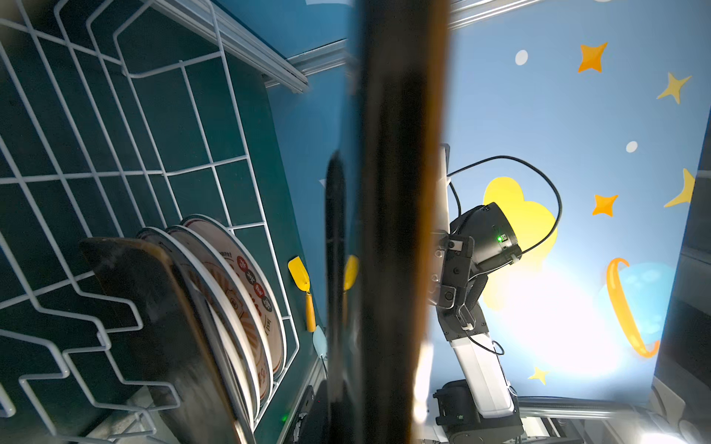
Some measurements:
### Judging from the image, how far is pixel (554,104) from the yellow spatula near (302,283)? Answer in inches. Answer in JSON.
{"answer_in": 27.9}

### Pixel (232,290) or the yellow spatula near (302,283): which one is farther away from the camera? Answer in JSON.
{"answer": "yellow spatula near (302,283)"}

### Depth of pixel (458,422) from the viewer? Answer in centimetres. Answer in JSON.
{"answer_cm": 44.5}

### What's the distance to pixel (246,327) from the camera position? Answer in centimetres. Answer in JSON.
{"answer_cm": 20.0}

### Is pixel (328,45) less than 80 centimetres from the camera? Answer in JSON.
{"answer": true}

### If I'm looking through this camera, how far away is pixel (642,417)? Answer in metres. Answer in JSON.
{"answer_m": 0.689}

